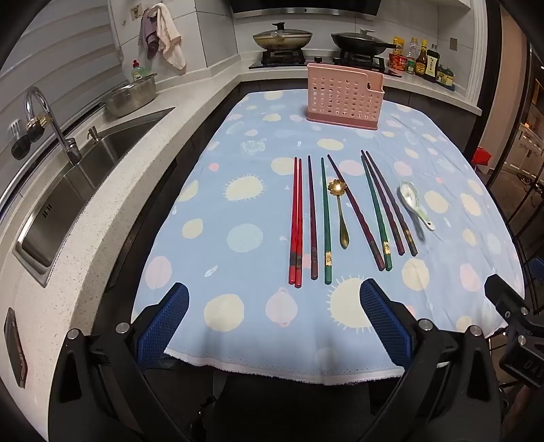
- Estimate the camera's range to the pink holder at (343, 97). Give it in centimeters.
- Approximately 40.2 cm.
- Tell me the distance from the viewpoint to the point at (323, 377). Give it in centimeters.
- Approximately 15.7 cm.
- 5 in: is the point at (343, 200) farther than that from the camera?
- Yes.
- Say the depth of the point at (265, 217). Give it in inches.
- Approximately 11.5 in.
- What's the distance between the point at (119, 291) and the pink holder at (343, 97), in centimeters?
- Approximately 57.5 cm.
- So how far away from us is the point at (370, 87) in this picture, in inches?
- Approximately 16.0 in.
